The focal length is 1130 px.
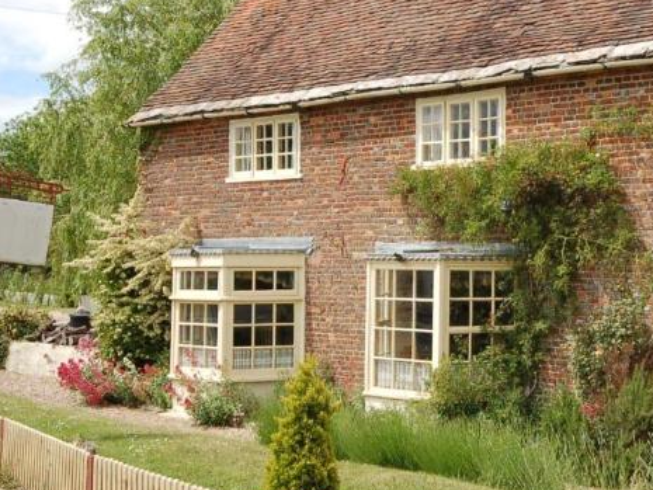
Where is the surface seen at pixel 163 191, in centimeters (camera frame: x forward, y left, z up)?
(2166, 300, 101)

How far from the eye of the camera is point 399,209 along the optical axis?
16.6m

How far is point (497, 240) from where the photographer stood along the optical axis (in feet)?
49.4

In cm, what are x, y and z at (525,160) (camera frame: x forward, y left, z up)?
(1417, -253, 107)

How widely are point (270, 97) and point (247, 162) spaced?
1.45 metres

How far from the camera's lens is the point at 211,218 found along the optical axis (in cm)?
2040

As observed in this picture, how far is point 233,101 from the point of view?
19.7 m

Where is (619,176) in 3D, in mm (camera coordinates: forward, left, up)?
(13667, -3627, 844)

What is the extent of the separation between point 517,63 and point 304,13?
7724 mm

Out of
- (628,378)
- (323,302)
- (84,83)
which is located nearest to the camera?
(628,378)

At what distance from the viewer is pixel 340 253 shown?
1753 cm

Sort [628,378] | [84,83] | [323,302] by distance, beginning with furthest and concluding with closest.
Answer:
[84,83] → [323,302] → [628,378]

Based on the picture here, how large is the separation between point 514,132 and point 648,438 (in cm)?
467

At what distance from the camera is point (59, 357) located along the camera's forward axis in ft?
78.2

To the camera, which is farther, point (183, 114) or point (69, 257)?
point (69, 257)

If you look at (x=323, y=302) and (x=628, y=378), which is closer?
(x=628, y=378)

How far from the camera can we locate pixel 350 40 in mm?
19130

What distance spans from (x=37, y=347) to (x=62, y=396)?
4.42 m

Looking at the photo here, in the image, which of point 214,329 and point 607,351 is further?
point 214,329

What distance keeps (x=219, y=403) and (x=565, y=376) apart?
5667mm

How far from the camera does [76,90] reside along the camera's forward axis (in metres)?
31.9

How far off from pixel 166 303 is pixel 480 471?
10.1m

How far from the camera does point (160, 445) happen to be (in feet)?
49.0
